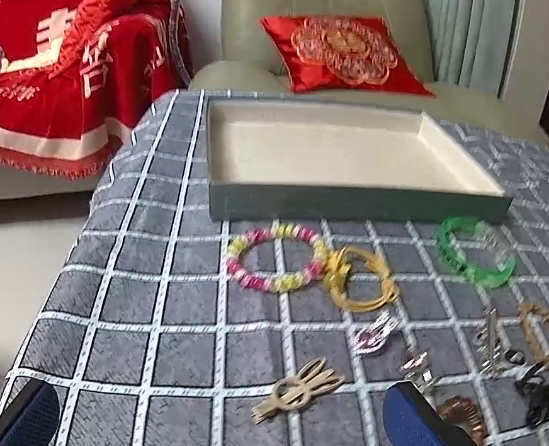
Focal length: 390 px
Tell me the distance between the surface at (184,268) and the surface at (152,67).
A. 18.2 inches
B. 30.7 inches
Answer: B.
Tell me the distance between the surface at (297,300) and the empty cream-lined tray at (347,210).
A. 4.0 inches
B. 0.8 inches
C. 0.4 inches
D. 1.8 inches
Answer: A.
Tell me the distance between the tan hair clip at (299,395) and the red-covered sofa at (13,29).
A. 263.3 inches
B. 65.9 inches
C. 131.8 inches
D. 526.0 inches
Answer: B.
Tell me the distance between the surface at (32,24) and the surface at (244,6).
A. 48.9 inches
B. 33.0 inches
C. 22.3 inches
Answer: B.
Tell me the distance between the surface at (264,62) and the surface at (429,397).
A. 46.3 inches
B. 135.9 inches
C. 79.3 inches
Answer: A.
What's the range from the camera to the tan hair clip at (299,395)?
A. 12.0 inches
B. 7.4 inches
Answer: B.
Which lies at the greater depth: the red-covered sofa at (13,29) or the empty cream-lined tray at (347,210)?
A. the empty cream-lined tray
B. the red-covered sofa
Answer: B.
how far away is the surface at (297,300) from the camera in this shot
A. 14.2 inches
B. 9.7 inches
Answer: B.
